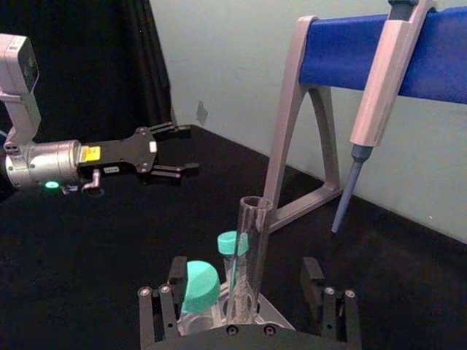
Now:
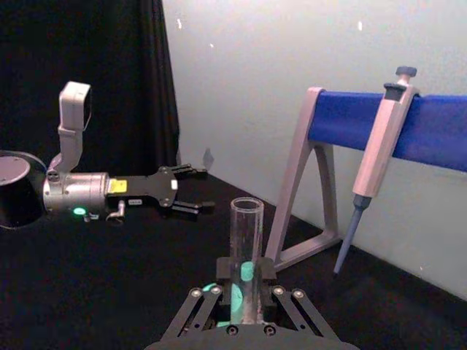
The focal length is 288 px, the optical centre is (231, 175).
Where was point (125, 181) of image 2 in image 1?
[98, 148]
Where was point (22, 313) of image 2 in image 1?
[9, 293]
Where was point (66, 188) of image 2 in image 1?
[31, 161]
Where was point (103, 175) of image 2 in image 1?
[71, 143]
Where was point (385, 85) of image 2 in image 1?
[390, 1]
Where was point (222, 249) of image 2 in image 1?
[215, 211]
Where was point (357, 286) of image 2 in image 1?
[360, 242]
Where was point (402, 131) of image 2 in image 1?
[411, 61]
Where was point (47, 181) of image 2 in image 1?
[8, 156]
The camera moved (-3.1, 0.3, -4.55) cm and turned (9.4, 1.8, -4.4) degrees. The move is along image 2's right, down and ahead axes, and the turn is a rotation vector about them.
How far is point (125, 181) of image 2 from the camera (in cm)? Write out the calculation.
Same point in image 1: (98, 148)
Lens distortion: small
Corrected for the turn = (98, 148) rotated by (-9.4, -1.8, 4.4) degrees = (88, 185)
Shift in x = 88 - 125 = -37 px
Pixels from centre = 88 - 231 = -143 px
Depth = (focal length * move right - pixels from centre * move ahead) / shift = (288 * (-3.1) - (-143) * (-4.55)) / (-37) = (-892.8 - 650.65) / (-37) = -1543.45 / (-37) = 41.7 cm
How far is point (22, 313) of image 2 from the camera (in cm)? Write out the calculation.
Same point in image 1: (9, 293)
Lens distortion: small
Corrected for the turn = (9, 293) rotated by (-9.4, -1.8, 4.4) degrees = (-37, 336)
Shift in x = -37 - 22 = -59 px
Pixels from centre = -37 - 231 = -268 px
Depth = (focal length * move right - pixels from centre * move ahead) / shift = (288 * (-3.1) - (-268) * (-4.55)) / (-59) = (-892.8 - 1219.4) / (-59) = -2112.2 / (-59) = 35.8 cm
